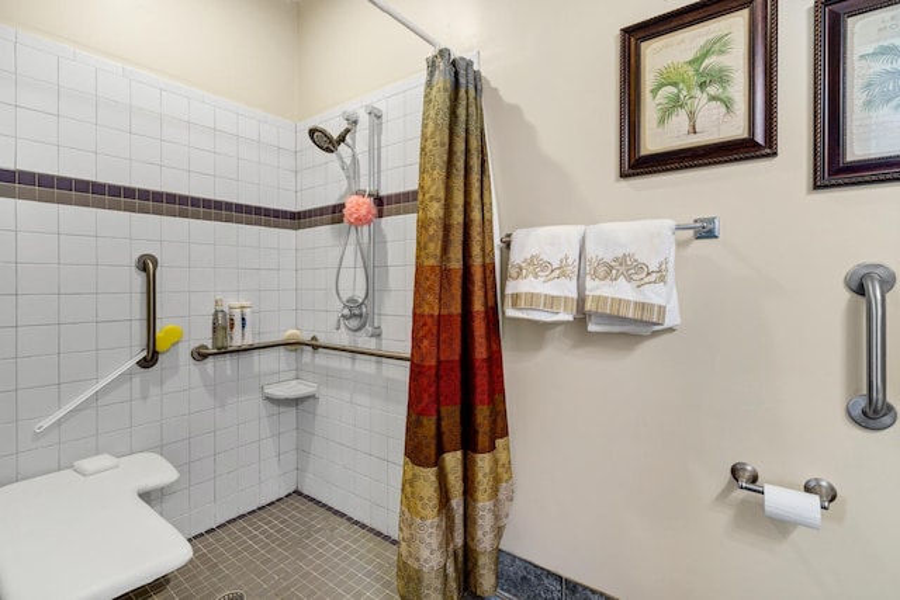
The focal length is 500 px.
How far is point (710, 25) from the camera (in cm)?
97.2
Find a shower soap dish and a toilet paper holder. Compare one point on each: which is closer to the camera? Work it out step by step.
Shower soap dish: at (290, 389), depth ~ 169.3 cm
Toilet paper holder: at (810, 485), depth ~ 90.8 cm
Comparison: 90.8 < 169.3
Answer: toilet paper holder
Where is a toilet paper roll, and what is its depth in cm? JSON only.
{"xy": [792, 506], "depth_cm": 86.2}
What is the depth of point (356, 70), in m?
1.588
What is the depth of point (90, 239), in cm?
129.9
